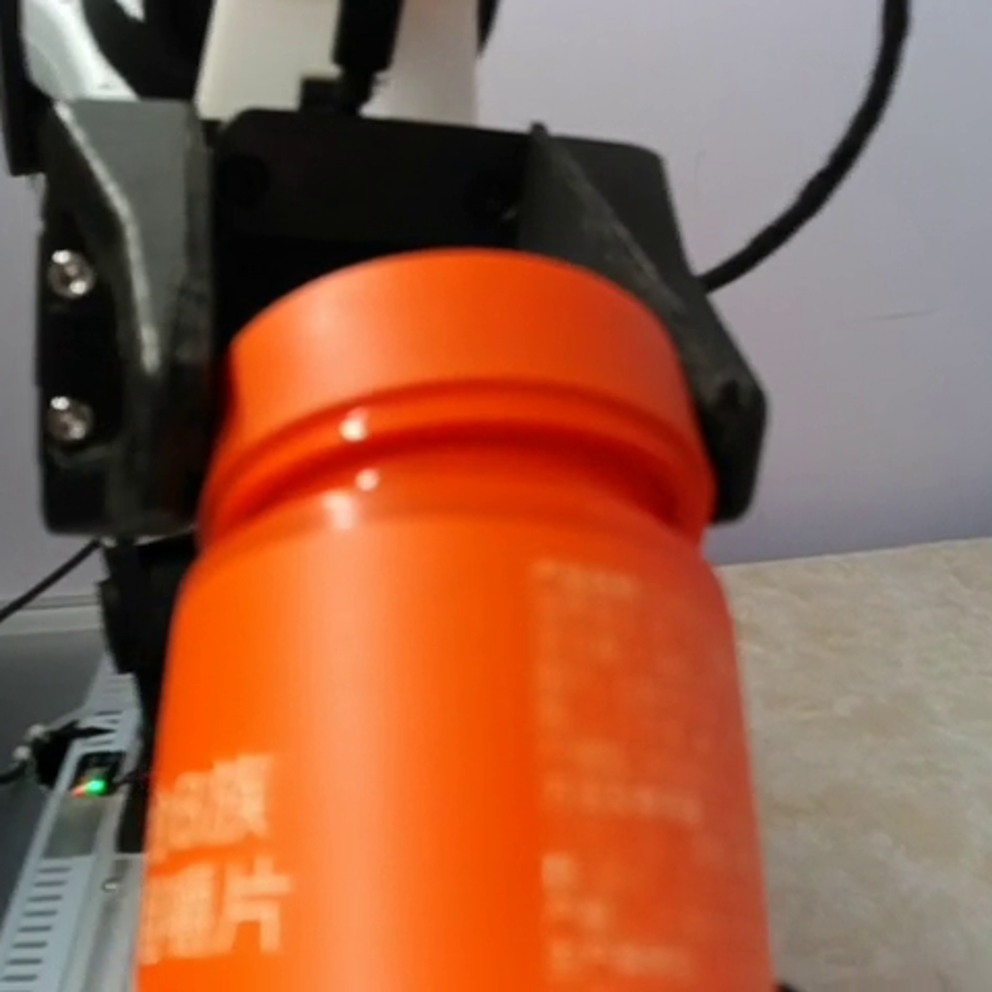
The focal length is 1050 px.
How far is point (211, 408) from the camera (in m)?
0.096
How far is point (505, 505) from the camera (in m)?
0.075
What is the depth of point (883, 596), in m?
0.729
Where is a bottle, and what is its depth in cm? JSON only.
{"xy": [453, 765], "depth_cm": 6.4}
